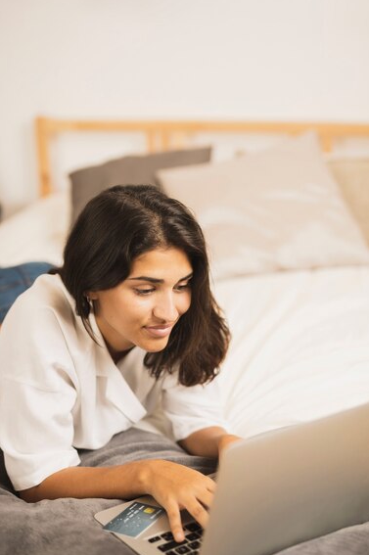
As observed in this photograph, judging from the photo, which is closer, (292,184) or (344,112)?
(292,184)

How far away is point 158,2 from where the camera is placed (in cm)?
277

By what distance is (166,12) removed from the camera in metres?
2.78

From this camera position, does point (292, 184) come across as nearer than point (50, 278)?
No

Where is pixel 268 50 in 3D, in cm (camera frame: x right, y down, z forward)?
(36, -97, 283)

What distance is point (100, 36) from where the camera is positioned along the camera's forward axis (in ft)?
9.06

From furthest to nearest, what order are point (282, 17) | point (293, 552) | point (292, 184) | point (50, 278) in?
point (282, 17) > point (292, 184) > point (50, 278) > point (293, 552)

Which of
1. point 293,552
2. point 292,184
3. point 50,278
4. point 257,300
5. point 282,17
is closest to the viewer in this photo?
point 293,552

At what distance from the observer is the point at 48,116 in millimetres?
2820

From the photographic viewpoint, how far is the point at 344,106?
9.45 ft

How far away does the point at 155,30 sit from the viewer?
279cm

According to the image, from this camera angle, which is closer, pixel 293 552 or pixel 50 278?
pixel 293 552

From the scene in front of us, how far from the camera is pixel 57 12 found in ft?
8.94

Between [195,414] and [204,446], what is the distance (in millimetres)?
68

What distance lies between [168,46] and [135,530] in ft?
7.73

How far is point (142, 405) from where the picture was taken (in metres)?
1.24

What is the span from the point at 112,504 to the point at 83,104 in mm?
2180

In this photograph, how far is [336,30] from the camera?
279cm

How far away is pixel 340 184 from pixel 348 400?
51.4 inches

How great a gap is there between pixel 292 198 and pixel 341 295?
1.58ft

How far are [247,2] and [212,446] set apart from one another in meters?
2.20

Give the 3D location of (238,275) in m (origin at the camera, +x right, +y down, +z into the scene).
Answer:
(0.17, -0.01, 2.08)

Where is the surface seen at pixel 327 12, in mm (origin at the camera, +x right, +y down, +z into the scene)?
(599, -1111, 2779)
